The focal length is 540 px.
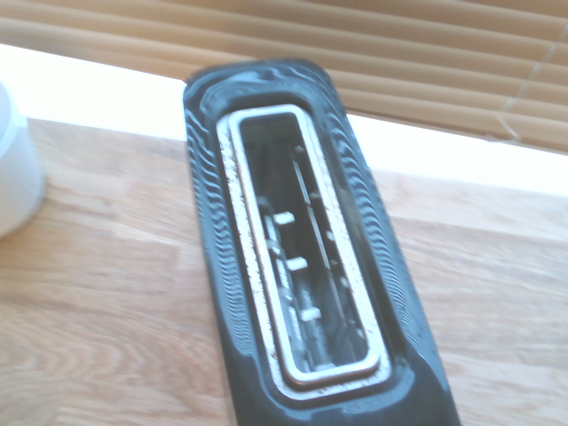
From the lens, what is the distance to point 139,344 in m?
0.353

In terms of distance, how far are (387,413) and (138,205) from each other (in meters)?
0.265

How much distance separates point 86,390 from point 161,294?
7.4 cm

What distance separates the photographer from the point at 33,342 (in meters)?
0.351

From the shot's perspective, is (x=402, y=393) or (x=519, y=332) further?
(x=519, y=332)

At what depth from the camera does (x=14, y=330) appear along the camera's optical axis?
0.354 meters

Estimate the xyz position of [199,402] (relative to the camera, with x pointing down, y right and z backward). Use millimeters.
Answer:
(121, -54, -338)

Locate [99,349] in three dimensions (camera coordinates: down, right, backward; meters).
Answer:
(0.091, -0.120, -0.350)

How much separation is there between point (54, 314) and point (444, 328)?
0.861 ft

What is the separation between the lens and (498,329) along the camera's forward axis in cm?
37.4

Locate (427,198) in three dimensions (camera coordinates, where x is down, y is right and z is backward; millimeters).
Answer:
(-7, 111, -421)

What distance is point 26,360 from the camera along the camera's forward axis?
1.133 feet

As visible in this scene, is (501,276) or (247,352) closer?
(247,352)

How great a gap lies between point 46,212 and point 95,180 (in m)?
0.041

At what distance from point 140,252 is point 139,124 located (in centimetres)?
11.6

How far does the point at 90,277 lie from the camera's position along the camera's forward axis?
0.373 meters

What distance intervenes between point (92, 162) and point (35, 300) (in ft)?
0.367

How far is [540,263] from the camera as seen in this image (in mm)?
402

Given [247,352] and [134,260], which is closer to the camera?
[247,352]

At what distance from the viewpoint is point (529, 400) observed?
13.89 inches

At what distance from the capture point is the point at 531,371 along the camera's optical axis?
362 millimetres
